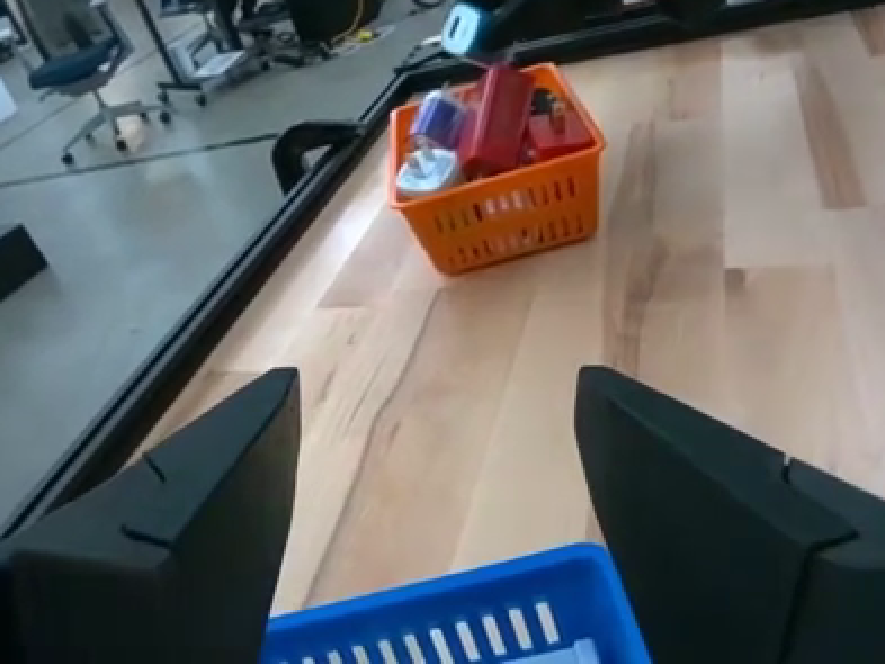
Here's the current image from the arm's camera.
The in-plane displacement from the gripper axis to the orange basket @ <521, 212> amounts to 65 mm right and 49 mm down.
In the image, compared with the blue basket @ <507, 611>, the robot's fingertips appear higher.
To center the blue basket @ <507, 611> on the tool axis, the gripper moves 23 mm right and 91 mm down.
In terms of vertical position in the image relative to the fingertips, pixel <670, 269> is further up.
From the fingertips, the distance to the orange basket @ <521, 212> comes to 284 mm.
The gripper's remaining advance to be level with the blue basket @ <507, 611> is 48 mm.
